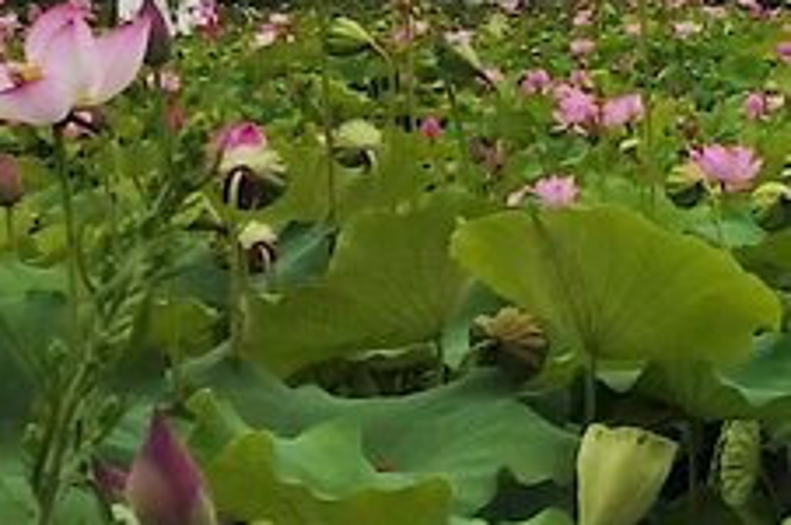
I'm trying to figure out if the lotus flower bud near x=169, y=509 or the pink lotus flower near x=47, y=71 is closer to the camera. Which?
the lotus flower bud
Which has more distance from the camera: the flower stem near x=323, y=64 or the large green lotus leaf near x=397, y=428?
the flower stem
